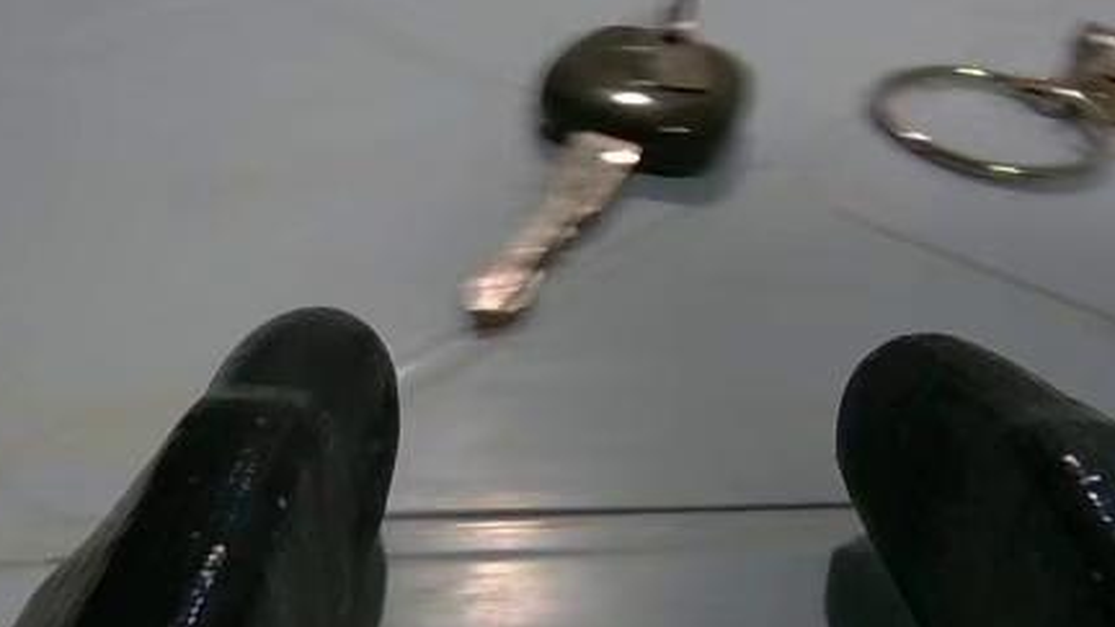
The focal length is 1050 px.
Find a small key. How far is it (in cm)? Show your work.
Location: (633, 96)
Edge pixels: (544, 73), (672, 174)
Size in pixels = sqrt((672 - 544)^2 + (174 - 73)^2) = 163 px
True size: about 2.9 cm
Distance = focal length * true size / size in pixels = 1050 * 2.9 / 163 = 18.7 cm
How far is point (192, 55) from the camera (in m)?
0.206
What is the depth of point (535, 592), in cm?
10.9
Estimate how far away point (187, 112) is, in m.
0.186
